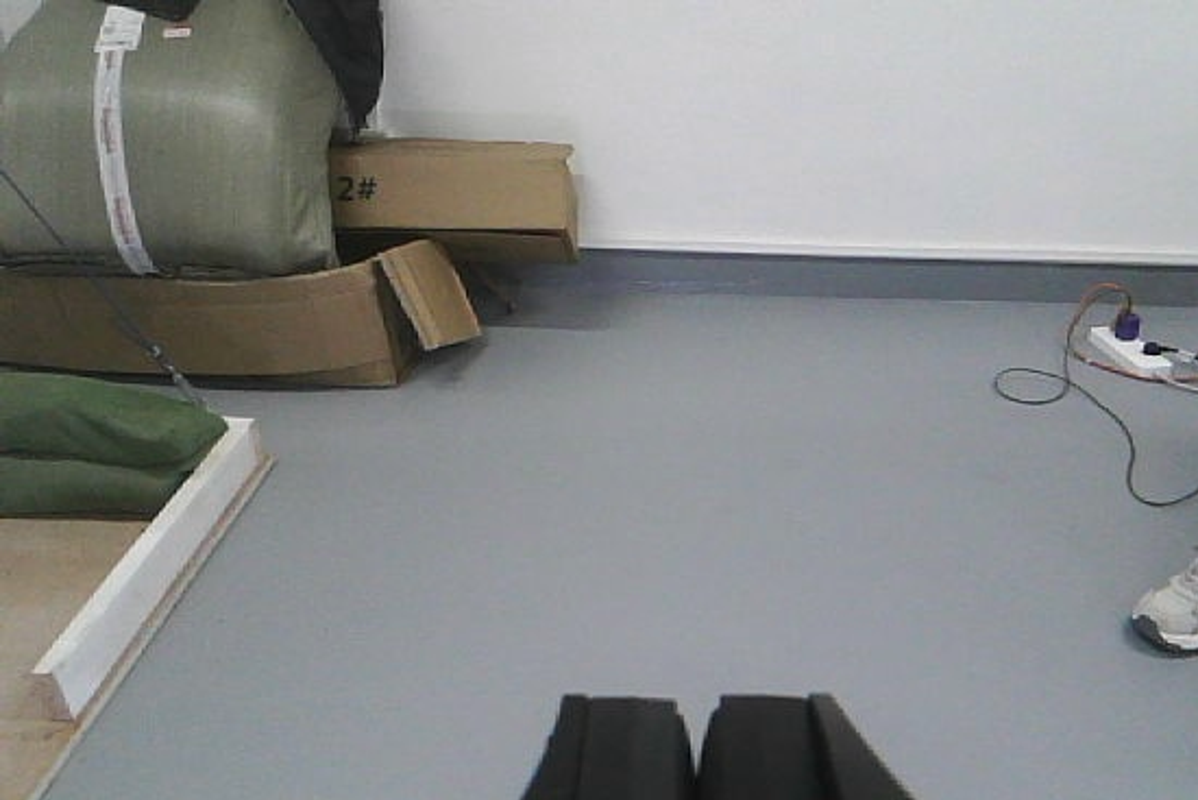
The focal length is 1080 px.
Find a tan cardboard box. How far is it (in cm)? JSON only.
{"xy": [495, 201], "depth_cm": 225.5}
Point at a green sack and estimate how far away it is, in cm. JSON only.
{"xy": [90, 447], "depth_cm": 169.5}
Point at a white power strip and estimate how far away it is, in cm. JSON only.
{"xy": [1125, 354], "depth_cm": 234.6}
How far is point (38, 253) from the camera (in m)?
1.98
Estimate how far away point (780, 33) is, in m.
2.33
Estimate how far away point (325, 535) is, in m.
1.75
